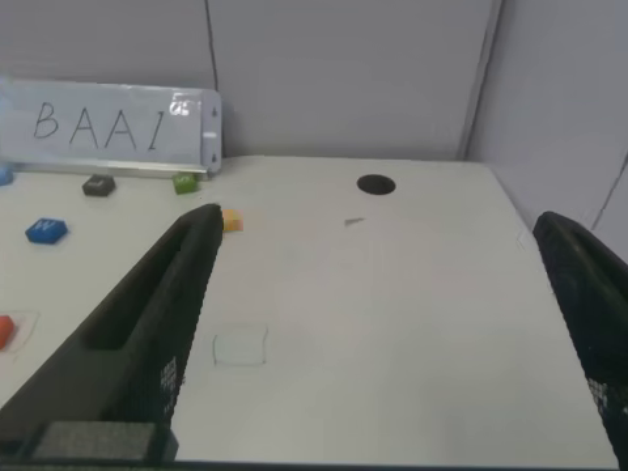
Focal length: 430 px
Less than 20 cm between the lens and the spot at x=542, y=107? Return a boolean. False
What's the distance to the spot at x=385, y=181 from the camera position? 65.3 cm
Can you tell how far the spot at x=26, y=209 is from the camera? 58.0 cm
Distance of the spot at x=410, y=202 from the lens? 61.3 cm
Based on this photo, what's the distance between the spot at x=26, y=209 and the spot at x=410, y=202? 51.7 cm
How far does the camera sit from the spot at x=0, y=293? 46.0 cm
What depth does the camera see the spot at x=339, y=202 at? 60.8 cm
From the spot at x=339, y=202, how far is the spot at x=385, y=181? 9.3 cm
